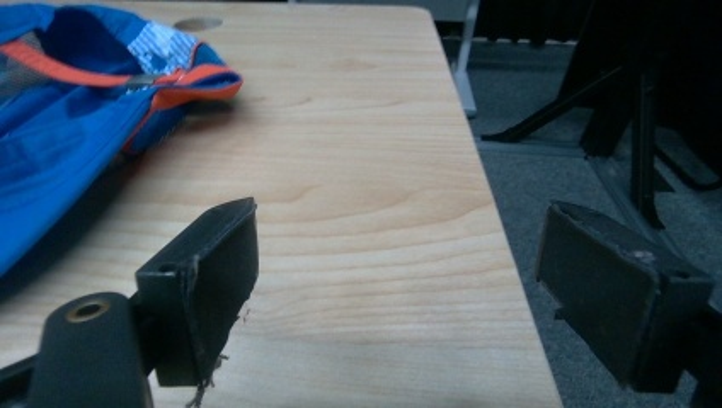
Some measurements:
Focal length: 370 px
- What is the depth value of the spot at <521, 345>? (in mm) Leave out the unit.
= 130
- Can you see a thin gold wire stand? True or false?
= false
